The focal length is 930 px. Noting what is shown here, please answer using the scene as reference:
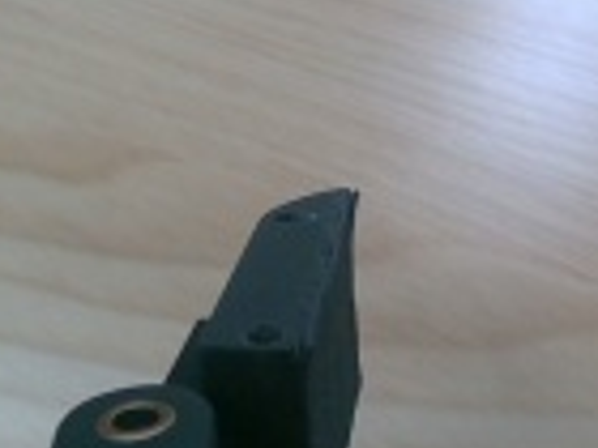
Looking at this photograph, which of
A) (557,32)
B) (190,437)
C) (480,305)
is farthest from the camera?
(557,32)

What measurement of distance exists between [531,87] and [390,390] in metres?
0.090

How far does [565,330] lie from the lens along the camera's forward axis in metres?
0.165

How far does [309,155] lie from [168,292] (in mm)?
43

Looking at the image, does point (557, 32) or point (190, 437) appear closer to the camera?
point (190, 437)

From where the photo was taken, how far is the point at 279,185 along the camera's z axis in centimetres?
18.1

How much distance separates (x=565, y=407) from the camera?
15.4cm

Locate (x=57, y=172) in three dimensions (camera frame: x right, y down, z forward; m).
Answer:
(-0.043, -0.009, 0.178)

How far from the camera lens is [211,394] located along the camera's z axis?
7.6cm

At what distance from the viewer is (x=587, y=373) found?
159 mm

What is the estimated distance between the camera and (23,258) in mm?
165

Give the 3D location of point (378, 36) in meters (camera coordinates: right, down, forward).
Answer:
(0.019, -0.044, 0.215)

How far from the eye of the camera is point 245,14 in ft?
0.705

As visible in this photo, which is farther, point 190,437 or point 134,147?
point 134,147

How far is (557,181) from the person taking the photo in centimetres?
19.0

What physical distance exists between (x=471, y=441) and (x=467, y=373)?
13mm

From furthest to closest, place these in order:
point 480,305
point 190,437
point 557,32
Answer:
point 557,32
point 480,305
point 190,437

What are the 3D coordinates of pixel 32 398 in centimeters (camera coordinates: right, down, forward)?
(-3.9, 2.6, 14.8)

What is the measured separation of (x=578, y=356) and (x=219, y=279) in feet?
0.213

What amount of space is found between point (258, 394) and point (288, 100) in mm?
129

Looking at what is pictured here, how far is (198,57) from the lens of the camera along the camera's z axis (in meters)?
0.204
